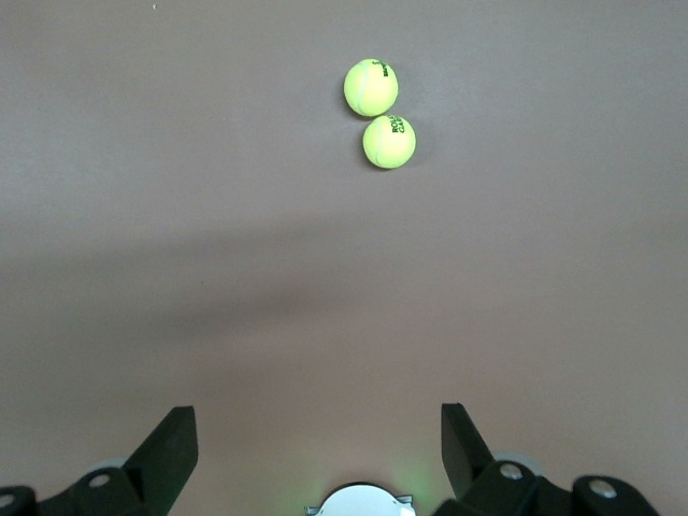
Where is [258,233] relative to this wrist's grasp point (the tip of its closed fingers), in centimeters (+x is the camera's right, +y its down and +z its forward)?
(-11.6, -9.7, 43.6)

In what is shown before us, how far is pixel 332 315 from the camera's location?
2.072ft

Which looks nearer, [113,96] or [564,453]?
[113,96]

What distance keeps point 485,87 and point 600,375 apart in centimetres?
48.8

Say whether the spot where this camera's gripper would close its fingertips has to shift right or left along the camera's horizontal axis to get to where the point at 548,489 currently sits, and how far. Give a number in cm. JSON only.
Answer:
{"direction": "right", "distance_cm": 6.2}

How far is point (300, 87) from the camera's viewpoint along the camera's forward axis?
555mm

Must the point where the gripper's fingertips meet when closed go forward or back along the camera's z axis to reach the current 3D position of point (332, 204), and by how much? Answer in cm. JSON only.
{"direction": "forward", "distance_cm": 42.9}

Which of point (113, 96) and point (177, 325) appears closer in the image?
point (113, 96)

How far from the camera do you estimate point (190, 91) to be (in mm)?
552

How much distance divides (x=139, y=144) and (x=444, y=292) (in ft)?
1.584

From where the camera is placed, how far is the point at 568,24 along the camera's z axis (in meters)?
0.543

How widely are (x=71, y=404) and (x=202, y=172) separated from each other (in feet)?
1.415

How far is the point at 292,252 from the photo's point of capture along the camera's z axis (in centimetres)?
60.7

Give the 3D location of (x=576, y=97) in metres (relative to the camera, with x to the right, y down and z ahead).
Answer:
(0.315, -0.223, 0.565)

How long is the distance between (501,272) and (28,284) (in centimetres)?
70.0

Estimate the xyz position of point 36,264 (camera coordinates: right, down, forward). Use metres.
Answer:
(-0.452, 0.008, 0.600)

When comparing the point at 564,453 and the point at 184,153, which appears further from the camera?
the point at 564,453

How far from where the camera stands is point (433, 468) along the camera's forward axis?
701 mm

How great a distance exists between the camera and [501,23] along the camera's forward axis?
541mm

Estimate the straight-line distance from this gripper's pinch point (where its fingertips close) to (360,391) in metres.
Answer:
0.522

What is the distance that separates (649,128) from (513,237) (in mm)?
236

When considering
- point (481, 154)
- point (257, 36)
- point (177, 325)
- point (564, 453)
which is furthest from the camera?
point (564, 453)

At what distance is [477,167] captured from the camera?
1.919 ft

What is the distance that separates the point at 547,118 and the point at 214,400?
0.650 m

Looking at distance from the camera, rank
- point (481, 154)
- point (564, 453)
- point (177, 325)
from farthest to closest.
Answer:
point (564, 453) > point (177, 325) > point (481, 154)

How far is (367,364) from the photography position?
2.140 ft

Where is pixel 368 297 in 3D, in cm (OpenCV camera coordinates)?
(3.2, 5.6, 62.6)
